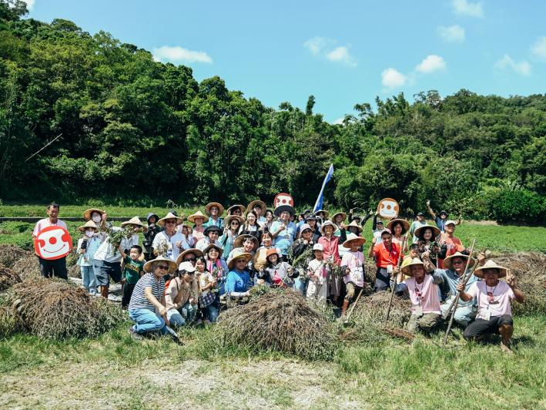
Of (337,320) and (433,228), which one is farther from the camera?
(433,228)

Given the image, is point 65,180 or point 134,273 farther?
point 65,180

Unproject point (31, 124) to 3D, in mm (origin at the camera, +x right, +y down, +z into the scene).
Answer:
(-16651, -5542, 32115)

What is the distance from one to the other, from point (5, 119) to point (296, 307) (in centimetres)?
2847

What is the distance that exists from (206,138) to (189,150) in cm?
163

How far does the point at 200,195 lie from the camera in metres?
34.5

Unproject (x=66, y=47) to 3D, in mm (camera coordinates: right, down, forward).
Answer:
(-16091, -12278, 36366)

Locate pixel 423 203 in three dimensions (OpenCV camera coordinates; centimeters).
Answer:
(1042, -13, 3228)

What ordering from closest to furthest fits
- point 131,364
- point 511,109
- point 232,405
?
point 232,405 → point 131,364 → point 511,109

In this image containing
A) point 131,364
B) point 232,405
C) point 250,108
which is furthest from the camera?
point 250,108

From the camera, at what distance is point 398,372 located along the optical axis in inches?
224

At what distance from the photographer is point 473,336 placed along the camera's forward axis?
685cm

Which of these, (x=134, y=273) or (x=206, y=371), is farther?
(x=134, y=273)

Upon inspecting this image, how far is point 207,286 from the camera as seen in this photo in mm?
7521

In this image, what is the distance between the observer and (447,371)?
5.77 meters

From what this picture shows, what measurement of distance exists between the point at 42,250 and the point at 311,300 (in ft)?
15.5

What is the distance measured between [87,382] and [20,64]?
35.0 metres

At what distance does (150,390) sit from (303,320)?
2202 mm

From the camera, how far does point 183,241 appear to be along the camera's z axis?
30.1ft

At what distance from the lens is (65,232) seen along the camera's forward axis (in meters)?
8.37

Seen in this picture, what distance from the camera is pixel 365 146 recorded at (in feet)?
124

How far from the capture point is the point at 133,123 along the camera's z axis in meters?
33.3

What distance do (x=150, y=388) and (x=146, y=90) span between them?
3080 centimetres
